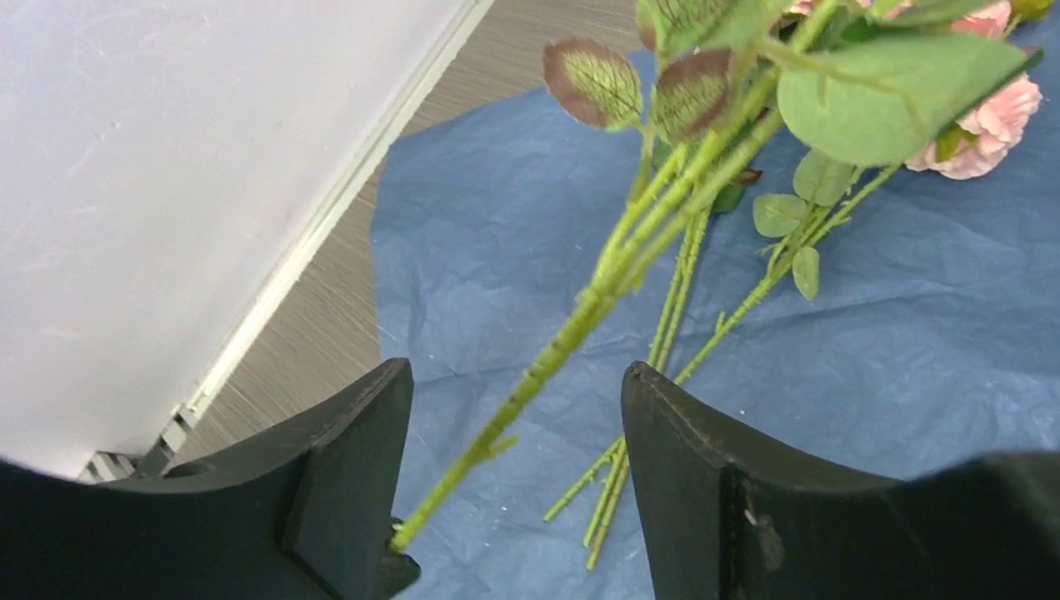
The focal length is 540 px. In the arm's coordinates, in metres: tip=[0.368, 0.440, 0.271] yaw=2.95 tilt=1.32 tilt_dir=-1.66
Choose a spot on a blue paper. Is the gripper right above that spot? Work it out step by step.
Blue paper: at (895, 375)
Where the gripper would land: (651, 476)
Gap right in the image ≈ 0.154 m
Gap up in the image ≈ 0.050 m
Image right, in the arm's axes = (cos(yaw), sin(yaw)) = (cos(2.95), sin(2.95)) = (-0.982, 0.190)
Image up, in the arm's axes = (-sin(yaw), cos(yaw)) = (-0.190, -0.982)
Move = gap right × image right + gap up × image up = 0.154 × (-0.982, 0.190) + 0.050 × (-0.190, -0.982) = (-0.161, -0.020) m
Target = tip + move = (0.368, 0.440) + (-0.161, -0.020) = (0.207, 0.420) m
Distance to move = √((-0.161)² + (-0.020)²) = 0.162 m
Lined up (within 0.02 m)? 0.162 ≥ 0.02, so no
